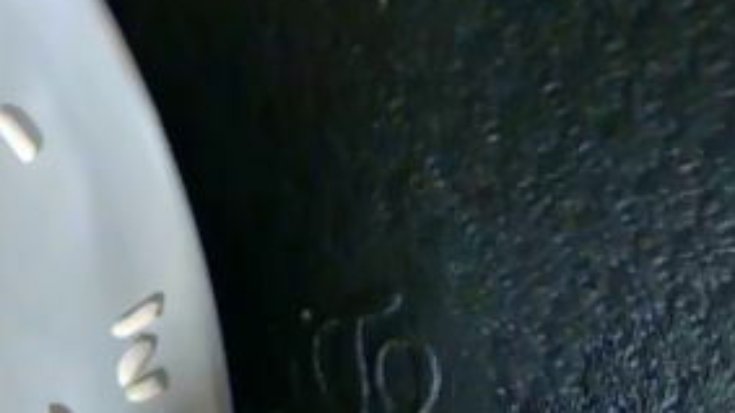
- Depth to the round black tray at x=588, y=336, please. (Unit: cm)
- 8.9cm
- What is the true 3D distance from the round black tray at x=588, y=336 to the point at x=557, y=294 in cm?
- 0.5cm
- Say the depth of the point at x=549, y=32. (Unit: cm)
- 8.6cm
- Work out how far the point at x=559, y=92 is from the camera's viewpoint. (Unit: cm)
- 8.6cm
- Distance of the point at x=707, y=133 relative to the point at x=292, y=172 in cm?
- 4.0cm
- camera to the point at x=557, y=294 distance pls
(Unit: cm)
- 8.9cm
